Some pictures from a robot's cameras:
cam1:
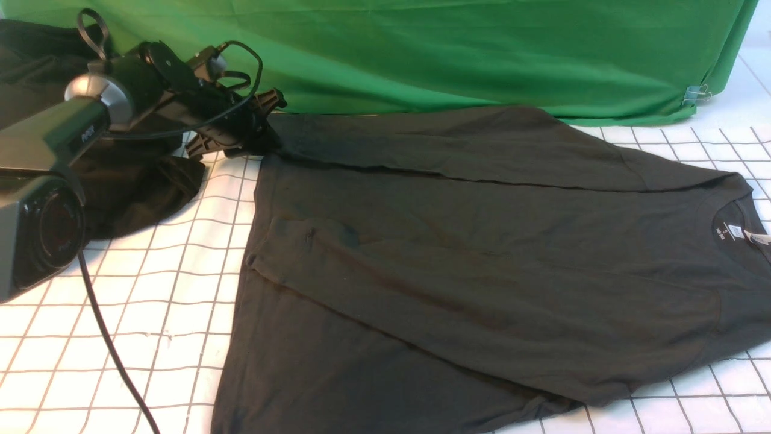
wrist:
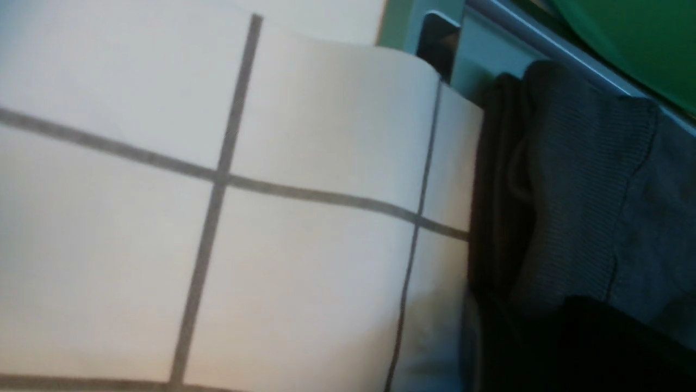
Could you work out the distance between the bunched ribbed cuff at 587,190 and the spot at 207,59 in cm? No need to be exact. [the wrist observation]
~9 centimeters
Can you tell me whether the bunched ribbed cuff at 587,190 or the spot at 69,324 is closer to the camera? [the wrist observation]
That would be the spot at 69,324.
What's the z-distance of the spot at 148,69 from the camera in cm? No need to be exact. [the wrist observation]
It's about 8 centimeters away.
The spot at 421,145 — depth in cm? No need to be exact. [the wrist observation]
About 10 centimeters from the camera.
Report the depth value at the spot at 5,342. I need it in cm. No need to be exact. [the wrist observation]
7 centimeters.
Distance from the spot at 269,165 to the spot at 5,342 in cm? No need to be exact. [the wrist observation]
About 5 centimeters apart.
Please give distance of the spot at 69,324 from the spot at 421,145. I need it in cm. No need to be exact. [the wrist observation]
I'd say 7 centimeters.
